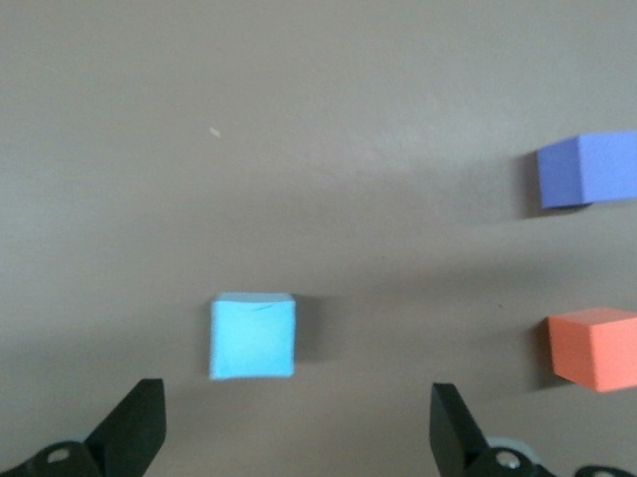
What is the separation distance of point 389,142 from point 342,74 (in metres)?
0.075

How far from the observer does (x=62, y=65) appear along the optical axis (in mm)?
382

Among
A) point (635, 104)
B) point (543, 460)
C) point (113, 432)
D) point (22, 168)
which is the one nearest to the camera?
point (113, 432)

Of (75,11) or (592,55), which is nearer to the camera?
(75,11)

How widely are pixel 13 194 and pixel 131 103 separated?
12.2 centimetres

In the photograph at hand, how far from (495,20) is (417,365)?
1.100ft

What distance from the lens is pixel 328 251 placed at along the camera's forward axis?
0.402 m

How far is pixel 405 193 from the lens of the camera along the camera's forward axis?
412 mm

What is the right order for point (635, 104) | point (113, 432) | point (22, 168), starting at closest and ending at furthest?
point (113, 432), point (22, 168), point (635, 104)

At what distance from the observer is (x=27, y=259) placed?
0.375 m

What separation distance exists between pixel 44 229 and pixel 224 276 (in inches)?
6.01

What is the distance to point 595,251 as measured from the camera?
0.433 meters

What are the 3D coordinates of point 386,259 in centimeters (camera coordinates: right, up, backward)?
(6.2, -1.9, -40.8)

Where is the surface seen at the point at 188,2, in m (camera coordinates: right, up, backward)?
(-0.114, 0.207, -0.395)

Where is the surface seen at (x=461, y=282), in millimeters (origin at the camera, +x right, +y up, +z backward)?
(132, -41, -415)

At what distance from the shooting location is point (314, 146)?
0.404 m

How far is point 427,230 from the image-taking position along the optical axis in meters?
0.413

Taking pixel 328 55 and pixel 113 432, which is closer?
pixel 113 432

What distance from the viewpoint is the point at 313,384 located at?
0.401 m

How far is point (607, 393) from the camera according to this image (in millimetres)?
428

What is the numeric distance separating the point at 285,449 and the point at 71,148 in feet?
1.035

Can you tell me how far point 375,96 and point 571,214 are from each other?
22.2 centimetres
